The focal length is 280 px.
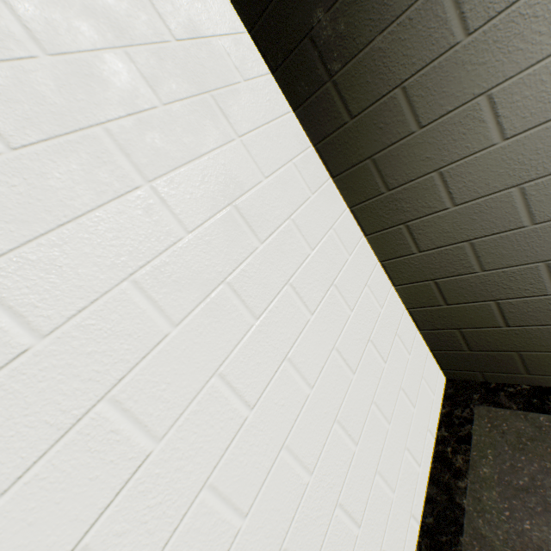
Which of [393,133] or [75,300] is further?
[393,133]

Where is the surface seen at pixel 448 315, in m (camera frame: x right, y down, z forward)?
(0.90, 0.21, 1.43)

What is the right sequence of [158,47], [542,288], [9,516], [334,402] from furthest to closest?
[542,288], [334,402], [158,47], [9,516]

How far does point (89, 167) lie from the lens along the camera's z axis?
0.65m

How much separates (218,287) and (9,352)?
0.45m

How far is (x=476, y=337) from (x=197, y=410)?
1.43 m

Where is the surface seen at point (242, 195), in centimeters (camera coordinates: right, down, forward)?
(-11, -27, 93)

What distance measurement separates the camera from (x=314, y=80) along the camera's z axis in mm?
1092

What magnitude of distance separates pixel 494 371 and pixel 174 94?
6.39 ft

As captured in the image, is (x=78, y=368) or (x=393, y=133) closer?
(x=78, y=368)

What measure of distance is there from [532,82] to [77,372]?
1.39m

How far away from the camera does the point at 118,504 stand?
22.2 inches

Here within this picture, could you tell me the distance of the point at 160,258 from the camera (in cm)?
71

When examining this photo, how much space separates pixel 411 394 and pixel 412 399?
2cm

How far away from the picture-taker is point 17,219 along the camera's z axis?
545 mm

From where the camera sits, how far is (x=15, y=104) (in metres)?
0.58

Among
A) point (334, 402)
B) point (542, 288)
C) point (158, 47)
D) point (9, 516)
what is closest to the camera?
point (9, 516)

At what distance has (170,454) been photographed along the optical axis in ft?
2.11

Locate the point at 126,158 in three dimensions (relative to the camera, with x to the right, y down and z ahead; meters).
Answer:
(-0.38, -0.30, 0.71)

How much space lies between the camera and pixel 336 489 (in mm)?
956

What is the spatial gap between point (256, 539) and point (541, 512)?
1.14 meters

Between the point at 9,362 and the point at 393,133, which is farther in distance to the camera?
the point at 393,133

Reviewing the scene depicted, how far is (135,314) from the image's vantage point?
65 cm
